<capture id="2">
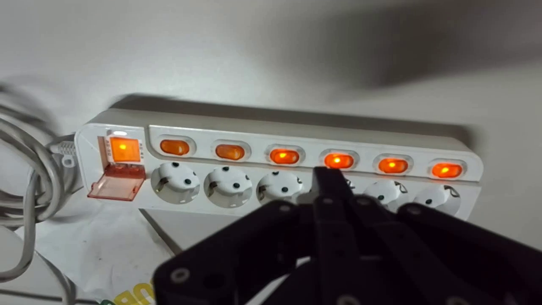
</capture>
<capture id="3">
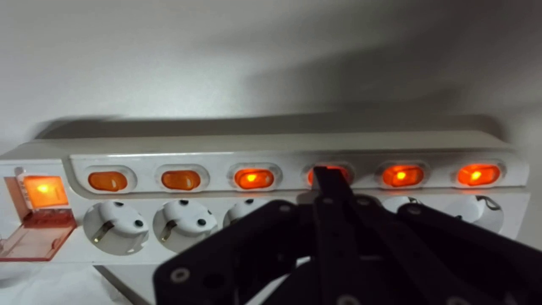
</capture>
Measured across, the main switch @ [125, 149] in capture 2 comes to 22 mm.
